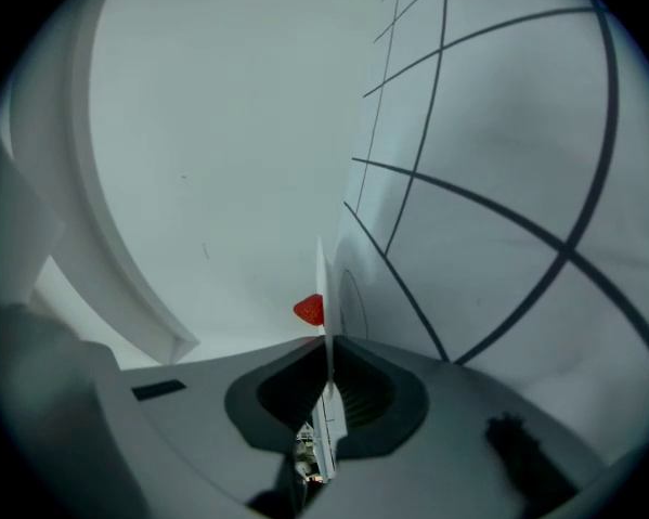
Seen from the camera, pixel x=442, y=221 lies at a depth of seven centimetres.
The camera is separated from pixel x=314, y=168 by twenty-six centimetres.
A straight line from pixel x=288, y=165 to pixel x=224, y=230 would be eighteen centimetres long.
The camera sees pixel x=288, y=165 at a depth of twenty-five centimetres.
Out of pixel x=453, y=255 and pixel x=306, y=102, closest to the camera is pixel x=453, y=255.
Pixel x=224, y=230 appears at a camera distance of thirty-one centimetres.
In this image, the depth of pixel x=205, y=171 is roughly twenty-four centimetres.
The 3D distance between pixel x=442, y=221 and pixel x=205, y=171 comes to thirty-five centimetres.
